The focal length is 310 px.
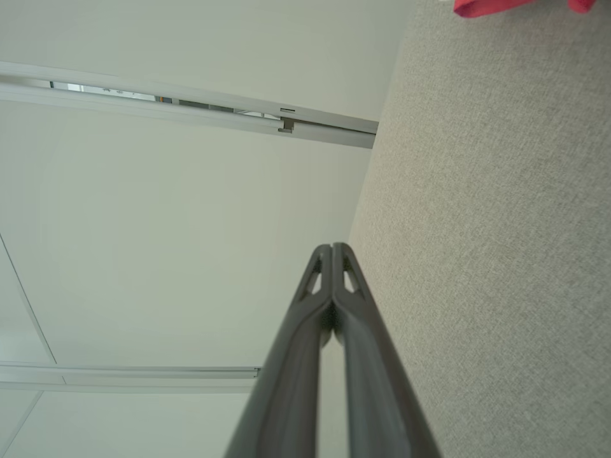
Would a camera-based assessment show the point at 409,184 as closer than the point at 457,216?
No

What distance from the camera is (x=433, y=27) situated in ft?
0.983

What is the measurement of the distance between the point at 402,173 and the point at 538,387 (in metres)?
0.225

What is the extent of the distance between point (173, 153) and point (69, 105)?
24.9 cm

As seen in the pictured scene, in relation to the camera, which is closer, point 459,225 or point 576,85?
point 576,85

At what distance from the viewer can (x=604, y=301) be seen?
0.132m

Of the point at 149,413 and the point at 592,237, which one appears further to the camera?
the point at 149,413

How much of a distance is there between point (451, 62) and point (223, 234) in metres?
0.805

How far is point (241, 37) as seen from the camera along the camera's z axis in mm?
681

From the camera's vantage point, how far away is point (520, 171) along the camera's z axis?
0.179 metres

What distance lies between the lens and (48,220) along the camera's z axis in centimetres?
90.6

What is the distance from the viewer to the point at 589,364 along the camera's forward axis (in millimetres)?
137

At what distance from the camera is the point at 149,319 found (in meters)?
1.127

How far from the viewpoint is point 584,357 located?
139 millimetres

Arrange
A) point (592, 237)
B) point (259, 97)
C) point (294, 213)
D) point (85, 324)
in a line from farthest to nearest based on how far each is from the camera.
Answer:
point (85, 324), point (294, 213), point (259, 97), point (592, 237)

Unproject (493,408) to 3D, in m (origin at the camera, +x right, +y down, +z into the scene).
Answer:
(0.118, 0.112, 0.188)

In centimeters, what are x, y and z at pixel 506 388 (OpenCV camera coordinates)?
(12.1, 9.6, 18.0)

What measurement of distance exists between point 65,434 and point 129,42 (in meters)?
1.337

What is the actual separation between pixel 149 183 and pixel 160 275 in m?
0.325

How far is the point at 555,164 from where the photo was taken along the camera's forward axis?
15.7 cm

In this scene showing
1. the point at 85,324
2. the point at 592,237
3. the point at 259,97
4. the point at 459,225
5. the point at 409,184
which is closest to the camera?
the point at 592,237

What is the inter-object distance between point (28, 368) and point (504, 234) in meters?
1.696

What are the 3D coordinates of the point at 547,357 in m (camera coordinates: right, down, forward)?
(0.128, 0.068, 0.156)
